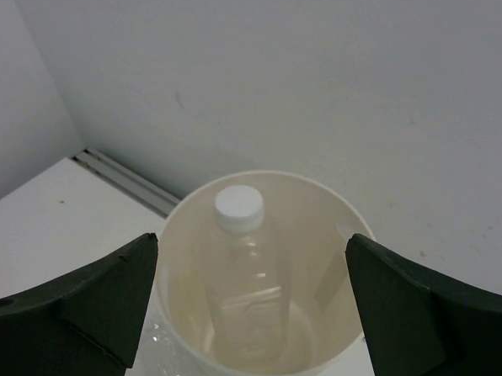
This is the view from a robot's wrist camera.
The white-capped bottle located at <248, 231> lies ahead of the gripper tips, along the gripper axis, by 4.6 inches.
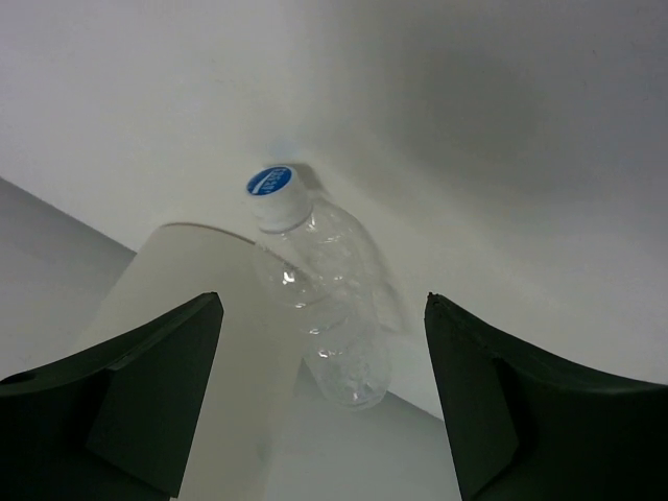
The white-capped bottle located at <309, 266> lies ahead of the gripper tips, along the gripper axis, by 3.0 inches.
